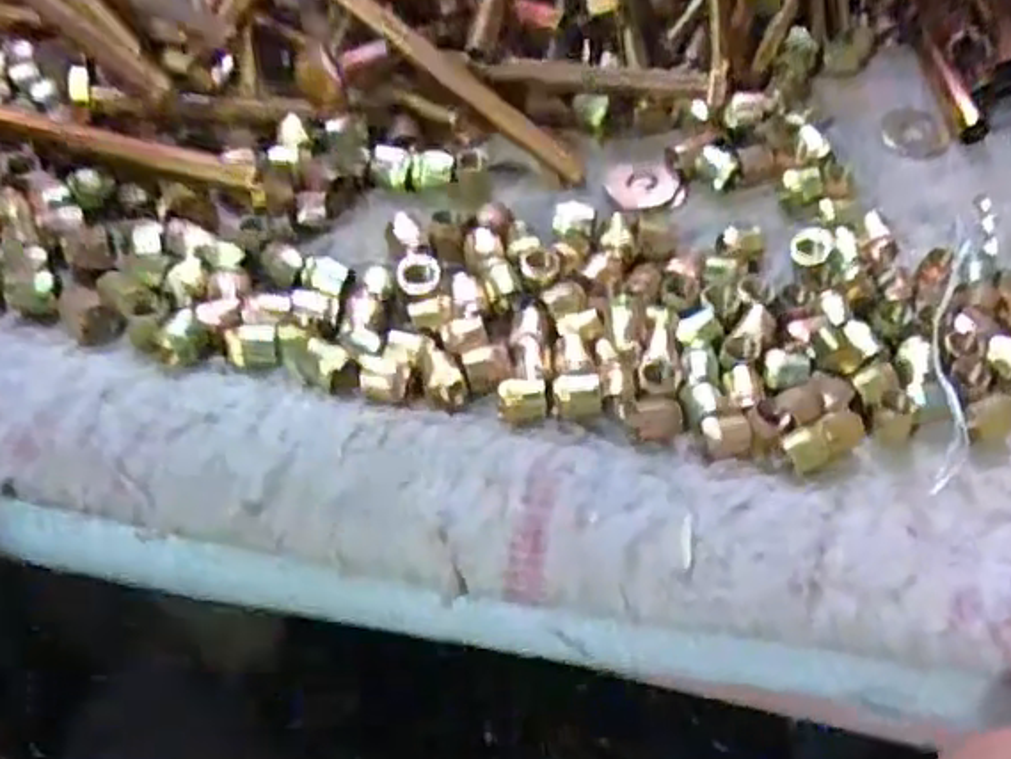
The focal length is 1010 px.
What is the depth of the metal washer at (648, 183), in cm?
34.0
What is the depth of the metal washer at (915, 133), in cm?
36.7
